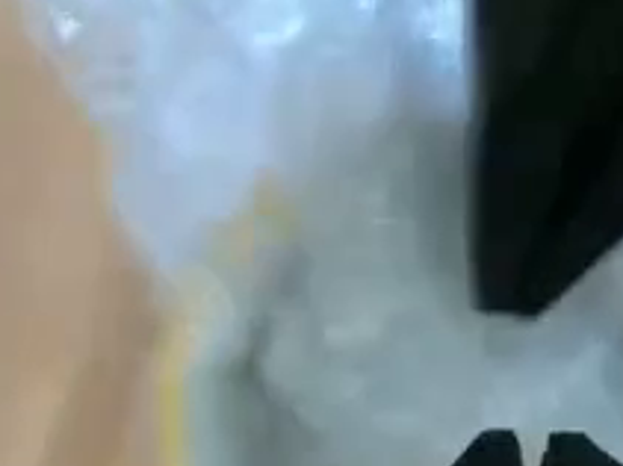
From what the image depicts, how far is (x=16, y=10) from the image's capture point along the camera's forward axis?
0.219 m

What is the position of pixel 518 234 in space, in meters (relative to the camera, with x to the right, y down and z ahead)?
(0.027, 0.000, 0.122)

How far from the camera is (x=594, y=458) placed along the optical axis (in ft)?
0.302

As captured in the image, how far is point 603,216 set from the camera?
4.43 inches

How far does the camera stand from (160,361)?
0.677 feet

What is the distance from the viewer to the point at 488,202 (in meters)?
0.123

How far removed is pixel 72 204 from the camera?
0.212 m

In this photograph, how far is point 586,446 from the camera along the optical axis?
0.097 m

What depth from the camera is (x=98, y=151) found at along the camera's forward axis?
0.214m

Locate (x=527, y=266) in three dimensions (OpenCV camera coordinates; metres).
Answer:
(0.029, 0.004, 0.124)

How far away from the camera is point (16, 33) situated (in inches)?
8.60

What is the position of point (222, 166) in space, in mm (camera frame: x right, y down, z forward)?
(-15, -11, 173)
